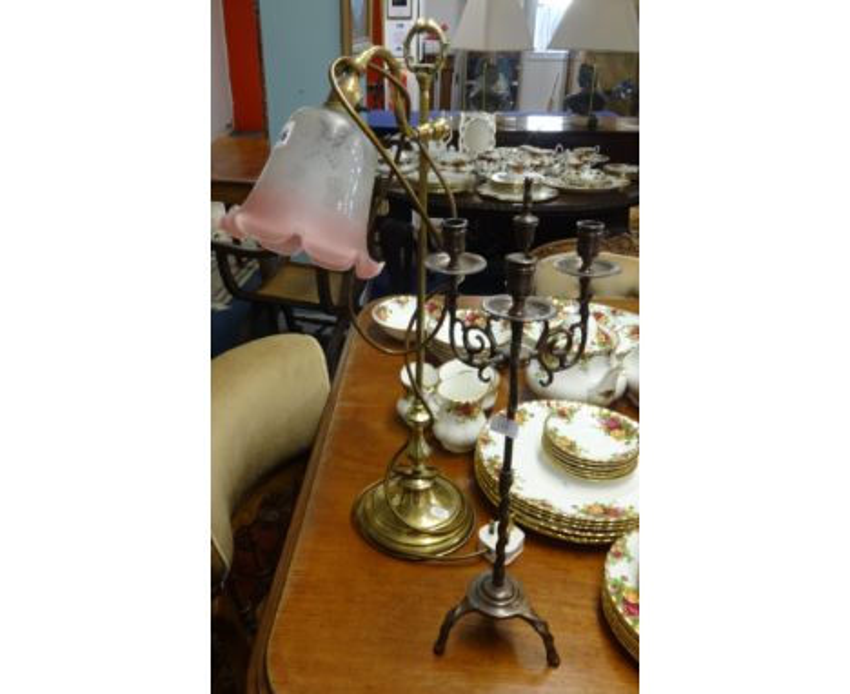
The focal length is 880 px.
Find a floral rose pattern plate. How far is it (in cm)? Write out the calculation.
Location: (553, 478)
Edge pixels: (485, 427), (636, 518)
Apparent size = √((636 - 485)² + (518 - 427)²) = 176 px
Real size ≈ 17.4 cm
Depth = focal length × real size / apparent size = 880 × 17.4 / 176 = 87.0 cm
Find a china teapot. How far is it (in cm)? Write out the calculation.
Location: (585, 373)
Edge pixels: (533, 391), (623, 356)
Apparent size = √((623 - 533)² + (391 - 356)²) = 97 px
Real size ≈ 11.5 cm
Depth = focal length × real size / apparent size = 880 × 11.5 / 97 = 104.3 cm
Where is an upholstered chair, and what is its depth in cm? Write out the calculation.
Location: (258, 424)
Edge pixels: (213, 594), (291, 335)
Apparent size = √((291 - 213)² + (594 - 335)²) = 270 px
Real size ≈ 32.3 cm
Depth = focal length × real size / apparent size = 880 × 32.3 / 270 = 105.3 cm
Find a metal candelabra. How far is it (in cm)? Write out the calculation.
Location: (514, 356)
Edge pixels: (496, 618), (529, 178)
Apparent size = √((529 - 496)² + (618 - 178)²) = 441 px
Real size ≈ 35.7 cm
Depth = focal length × real size / apparent size = 880 × 35.7 / 441 = 71.2 cm
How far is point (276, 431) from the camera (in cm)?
105.7
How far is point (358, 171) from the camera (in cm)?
66.1
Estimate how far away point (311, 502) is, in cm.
86.4
